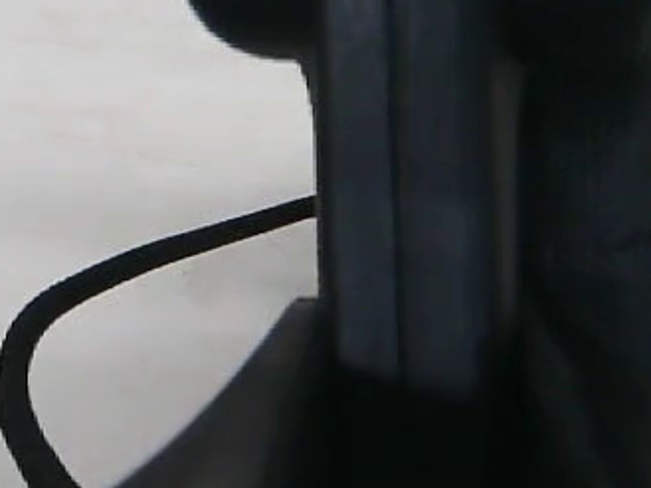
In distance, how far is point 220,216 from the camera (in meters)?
0.35

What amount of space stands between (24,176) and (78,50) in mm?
53

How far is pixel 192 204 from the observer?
1.144 ft

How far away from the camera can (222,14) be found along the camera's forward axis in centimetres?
11.1

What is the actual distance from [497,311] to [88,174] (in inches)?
10.95

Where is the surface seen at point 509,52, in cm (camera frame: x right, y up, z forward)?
(2.1, 2.1, 10.6)

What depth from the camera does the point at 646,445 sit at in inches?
3.31

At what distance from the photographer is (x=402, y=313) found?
0.11 m

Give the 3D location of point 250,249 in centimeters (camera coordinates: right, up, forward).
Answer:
(-2.6, -0.2, 34.4)

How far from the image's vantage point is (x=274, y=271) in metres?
0.34

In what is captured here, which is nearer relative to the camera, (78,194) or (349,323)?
(349,323)

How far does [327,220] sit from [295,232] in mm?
227

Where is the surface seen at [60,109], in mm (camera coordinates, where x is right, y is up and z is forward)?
(-97, 50, 362)

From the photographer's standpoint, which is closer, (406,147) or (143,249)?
(406,147)

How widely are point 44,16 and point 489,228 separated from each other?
29.1cm

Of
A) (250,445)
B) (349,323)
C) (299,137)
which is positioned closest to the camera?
(250,445)

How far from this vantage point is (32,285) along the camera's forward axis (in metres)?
0.38

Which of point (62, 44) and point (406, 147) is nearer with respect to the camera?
point (406, 147)

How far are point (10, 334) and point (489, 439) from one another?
0.996 feet

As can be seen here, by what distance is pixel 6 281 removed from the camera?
0.38 metres

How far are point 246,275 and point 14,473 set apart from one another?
0.427 ft

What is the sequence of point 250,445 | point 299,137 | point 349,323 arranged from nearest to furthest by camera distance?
point 250,445 < point 349,323 < point 299,137

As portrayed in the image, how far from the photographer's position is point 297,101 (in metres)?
0.33
